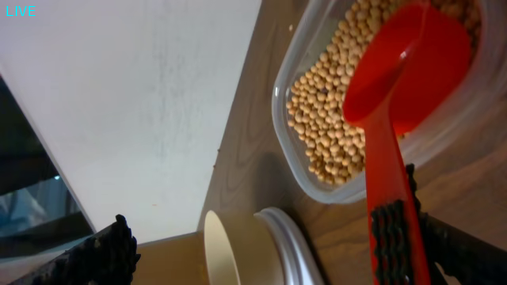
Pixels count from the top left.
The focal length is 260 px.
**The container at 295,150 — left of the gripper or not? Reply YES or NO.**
NO

